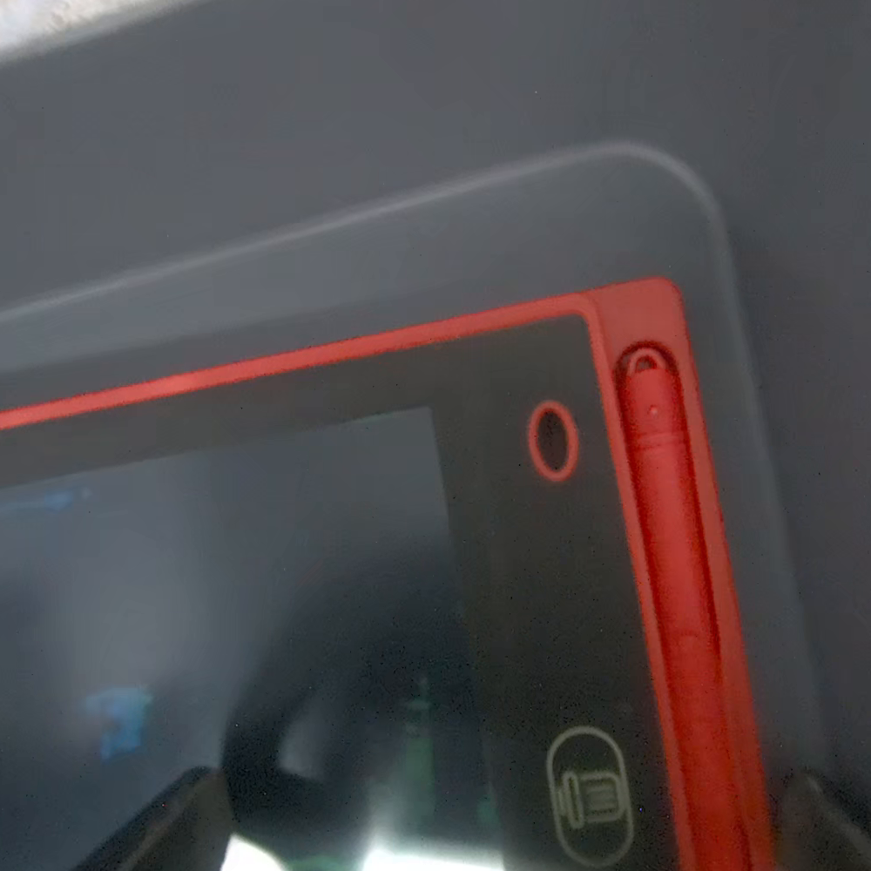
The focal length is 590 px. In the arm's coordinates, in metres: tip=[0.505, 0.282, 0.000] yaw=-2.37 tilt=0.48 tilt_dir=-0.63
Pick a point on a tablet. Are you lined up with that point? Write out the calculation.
Tablet: pixel (357, 570)
Where the gripper would land: (512, 800)
Gap right in the picture ~ -0.025 m
Gap up in the picture ~ 0.035 m
Picture right, in the arm's axes = (cos(yaw), sin(yaw)) = (cos(-2.37), sin(-2.37)) = (-0.717, -0.697)
Picture up, in the arm's axes = (-sin(yaw), cos(yaw)) = (0.697, -0.717)
Move = gap right * picture right + gap up * picture up = -0.025 * (-0.717, -0.697) + 0.035 * (0.697, -0.717) = (0.042, -0.008) m
Target = tip + move = (0.505, 0.282) + (0.042, -0.008) = (0.547, 0.274) m
Length of the move = sqrt(0.042**2 + (-0.008)**2) = 0.043 m
Lined up (within 0.02 m)? 0.043 >= 0.02, so no
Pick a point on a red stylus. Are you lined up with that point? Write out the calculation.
Red stylus: pixel (653, 407)
Where the gripper would land: (512, 800)
Gap right in the picture ~ 0.022 m
Gap up in the picture ~ 0.060 m
Picture right, in the arm's axes = (cos(yaw), sin(yaw)) = (cos(-2.37), sin(-2.37)) = (-0.717, -0.697)
Picture up, in the arm's axes = (-sin(yaw), cos(yaw)) = (0.697, -0.717)
Move = gap right * picture right + gap up * picture up = 0.022 * (-0.717, -0.697) + 0.060 * (0.697, -0.717) = (0.026, -0.058) m
Target = tip + move = (0.505, 0.282) + (0.026, -0.058) = (0.531, 0.224) m
Length of the move = sqrt(0.026**2 + (-0.058)**2) = 0.064 m
Lined up (within 0.02 m)? 0.064 >= 0.02, so no
